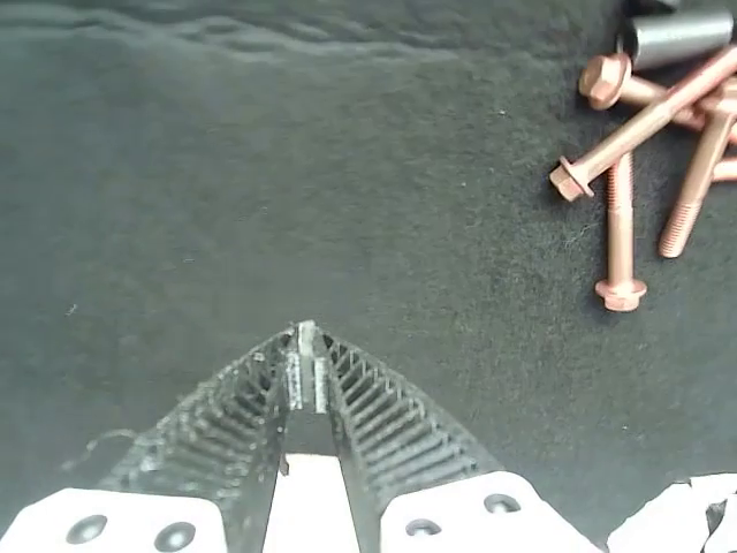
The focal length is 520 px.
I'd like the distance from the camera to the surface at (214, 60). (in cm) I'd say 19.0 centimeters.
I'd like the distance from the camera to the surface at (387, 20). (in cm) I'd say 18.7 centimeters.
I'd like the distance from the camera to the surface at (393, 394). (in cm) I'd say 10.3 centimeters.
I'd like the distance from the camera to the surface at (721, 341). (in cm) I'd say 24.1 centimeters.
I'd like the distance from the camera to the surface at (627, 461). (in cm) I'd say 26.4 centimeters.
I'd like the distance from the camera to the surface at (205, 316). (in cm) I'd say 22.8 centimeters.
